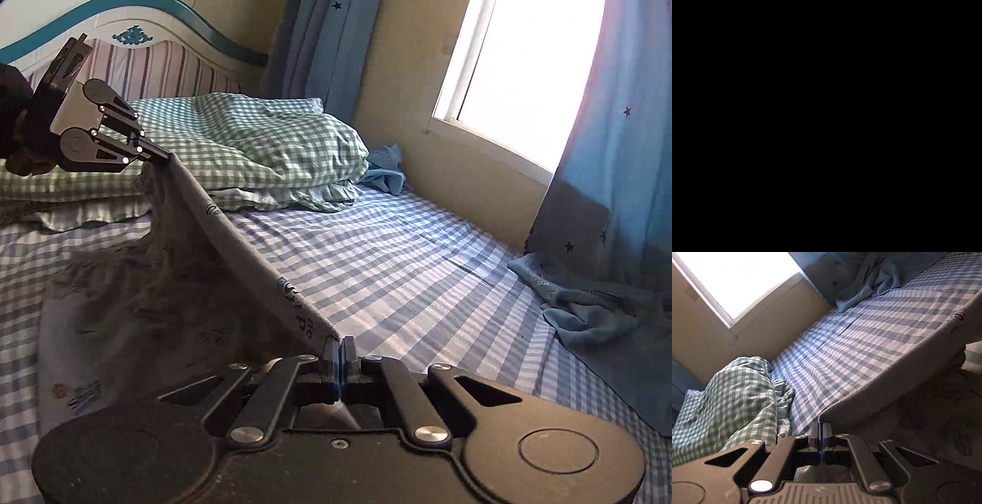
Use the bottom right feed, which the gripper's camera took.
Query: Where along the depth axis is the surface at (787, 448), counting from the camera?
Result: 8.7 centimetres from the camera.
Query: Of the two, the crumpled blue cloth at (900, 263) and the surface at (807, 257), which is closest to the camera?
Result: That would be the crumpled blue cloth at (900, 263).
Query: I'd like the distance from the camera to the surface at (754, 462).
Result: I'd estimate 7.6 centimetres.
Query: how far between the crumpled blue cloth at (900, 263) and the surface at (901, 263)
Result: My estimate is 0.7 centimetres.
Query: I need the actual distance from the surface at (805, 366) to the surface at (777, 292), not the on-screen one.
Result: I'd say 54.4 centimetres.
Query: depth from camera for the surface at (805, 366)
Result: Depth: 75.6 centimetres.
